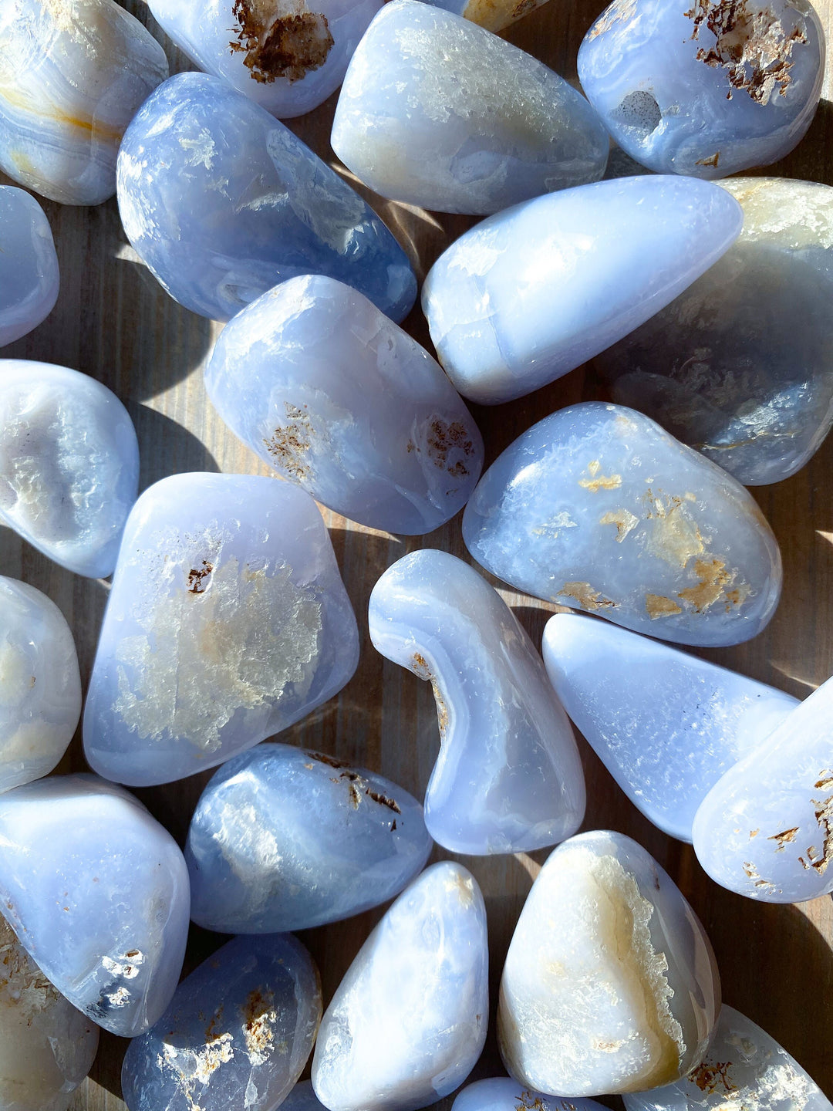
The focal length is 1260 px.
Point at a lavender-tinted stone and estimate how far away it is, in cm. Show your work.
Location: (244, 204)
Opposite edges: (123, 140), (412, 300)
Size in the image = √((412 − 123)² + (300 − 140)²) = 330 px
Actual size ≈ 3.2 cm
Depth = focal length × actual size / size in the image = 1260 × 3.2 / 330 = 12.2 cm
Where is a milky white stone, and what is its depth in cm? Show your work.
Location: (605, 976)
Opposite edges: (598, 1093), (613, 833)
Size in the image = √((613 − 598)² + (1093 − 833)²) = 260 px
Actual size ≈ 2.5 cm
Depth = focal length × actual size / size in the image = 1260 × 2.5 / 260 = 12.1 cm
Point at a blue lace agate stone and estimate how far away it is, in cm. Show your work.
Location: (625, 529)
Opposite edges: (487, 471), (779, 591)
Size in the image = √((779 − 487)² + (591 − 471)²) = 316 px
Actual size ≈ 3.0 cm
Depth = focal length × actual size / size in the image = 1260 × 3.0 / 316 = 12.0 cm
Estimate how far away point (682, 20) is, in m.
0.12
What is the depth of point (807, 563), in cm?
12.7
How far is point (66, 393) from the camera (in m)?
0.13
